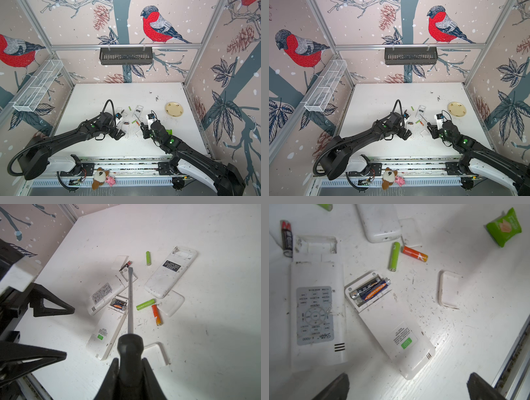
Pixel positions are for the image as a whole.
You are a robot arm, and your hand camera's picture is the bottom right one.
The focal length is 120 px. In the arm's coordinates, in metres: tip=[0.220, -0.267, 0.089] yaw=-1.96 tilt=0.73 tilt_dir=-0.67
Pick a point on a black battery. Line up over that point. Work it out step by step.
Black battery: pixel (286, 238)
Going straight down, the gripper lands at: (394, 364)
Error right in the image ≈ -0.139 m
Error up in the image ≈ 0.143 m
Image right, in the arm's axes = (cos(yaw), sin(yaw)) = (cos(-1.96), sin(-1.96)) = (-0.379, -0.925)
Image up, in the arm's axes = (-sin(yaw), cos(yaw)) = (0.925, -0.379)
Move = error right × image right + error up × image up = -0.139 × (-0.379, -0.925) + 0.143 × (0.925, -0.379) = (0.185, 0.074) m
Target = tip + move = (0.220, -0.267) + (0.185, 0.074) = (0.405, -0.193) m
Length of the move = √(0.185² + 0.074²) = 0.199 m
Already lined up (within 0.02 m)? 0.199 ≥ 0.02, so no
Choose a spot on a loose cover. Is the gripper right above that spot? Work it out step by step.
Loose cover: pixel (448, 289)
Going straight down, the gripper lands at: (394, 364)
Error right in the image ≈ 0.091 m
Error up in the image ≈ 0.104 m
Image right, in the arm's axes = (cos(yaw), sin(yaw)) = (cos(-1.96), sin(-1.96)) = (-0.379, -0.925)
Image up, in the arm's axes = (-sin(yaw), cos(yaw)) = (0.925, -0.379)
Move = error right × image right + error up × image up = 0.091 × (-0.379, -0.925) + 0.104 × (0.925, -0.379) = (0.062, -0.124) m
Target = tip + move = (0.220, -0.267) + (0.062, -0.124) = (0.282, -0.391) m
Length of the move = √(0.062² + (-0.124)²) = 0.139 m
Lined up (within 0.02 m)? 0.139 ≥ 0.02, so no
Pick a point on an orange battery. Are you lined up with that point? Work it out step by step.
Orange battery: pixel (415, 254)
Going straight down, the gripper lands at: (394, 364)
Error right in the image ≈ 0.030 m
Error up in the image ≈ 0.151 m
Image right, in the arm's axes = (cos(yaw), sin(yaw)) = (cos(-1.96), sin(-1.96)) = (-0.379, -0.925)
Image up, in the arm's axes = (-sin(yaw), cos(yaw)) = (0.925, -0.379)
Move = error right × image right + error up × image up = 0.030 × (-0.379, -0.925) + 0.151 × (0.925, -0.379) = (0.128, -0.085) m
Target = tip + move = (0.220, -0.267) + (0.128, -0.085) = (0.348, -0.352) m
Length of the move = √(0.128² + (-0.085)²) = 0.154 m
Lined up (within 0.02 m)? 0.154 ≥ 0.02, so no
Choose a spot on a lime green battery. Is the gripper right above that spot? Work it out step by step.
Lime green battery: pixel (394, 256)
Going straight down, the gripper lands at: (394, 364)
Error right in the image ≈ -0.003 m
Error up in the image ≈ 0.142 m
Image right, in the arm's axes = (cos(yaw), sin(yaw)) = (cos(-1.96), sin(-1.96)) = (-0.379, -0.925)
Image up, in the arm's axes = (-sin(yaw), cos(yaw)) = (0.925, -0.379)
Move = error right × image right + error up × image up = -0.003 × (-0.379, -0.925) + 0.142 × (0.925, -0.379) = (0.132, -0.051) m
Target = tip + move = (0.220, -0.267) + (0.132, -0.051) = (0.352, -0.318) m
Length of the move = √(0.132² + (-0.051)²) = 0.142 m
Lined up (within 0.02 m)? 0.142 ≥ 0.02, so no
